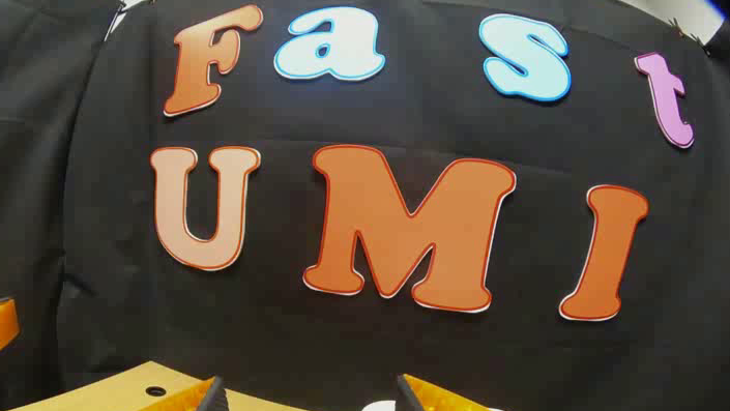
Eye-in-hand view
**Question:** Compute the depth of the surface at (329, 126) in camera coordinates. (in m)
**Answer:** 0.601

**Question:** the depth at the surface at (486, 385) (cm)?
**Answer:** 53.6

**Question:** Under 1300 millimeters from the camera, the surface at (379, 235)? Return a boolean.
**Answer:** True

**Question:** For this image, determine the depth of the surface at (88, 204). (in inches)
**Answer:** 25.8

